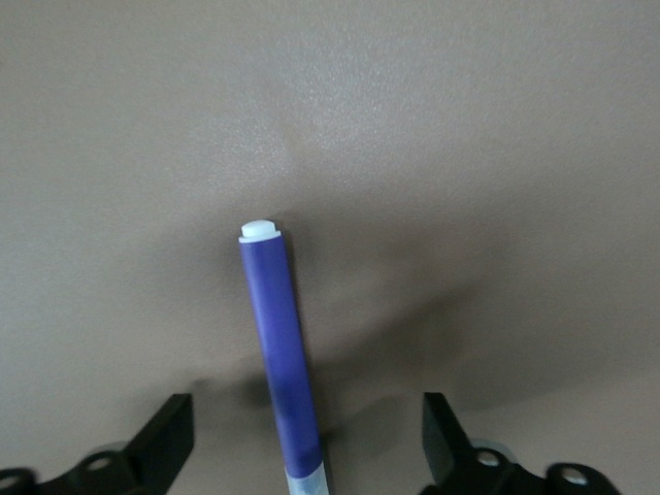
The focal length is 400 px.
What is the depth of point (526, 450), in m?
0.156
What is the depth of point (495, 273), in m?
0.143
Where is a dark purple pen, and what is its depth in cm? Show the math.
Location: (276, 349)
Endpoints: (264, 363), (305, 354)
Size in the image = √((305 - 264)² + (363 - 354)²) = 42 px
True size ≈ 1.5 cm
Depth = focal length × true size / size in the image = 400 × 1.5 / 42 = 14.3 cm
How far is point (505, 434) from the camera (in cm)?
15.5
